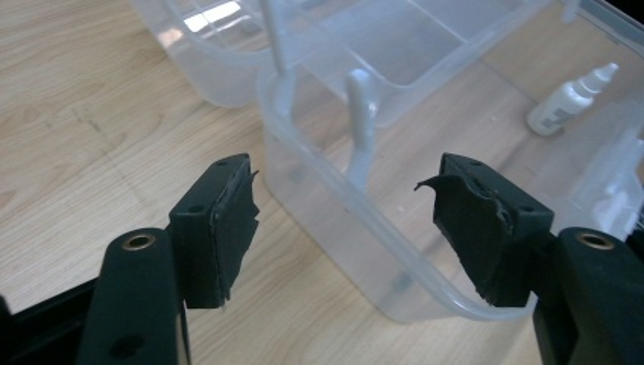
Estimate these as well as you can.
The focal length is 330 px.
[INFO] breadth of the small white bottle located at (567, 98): 1.2 inches
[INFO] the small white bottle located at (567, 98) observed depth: 12.1 inches
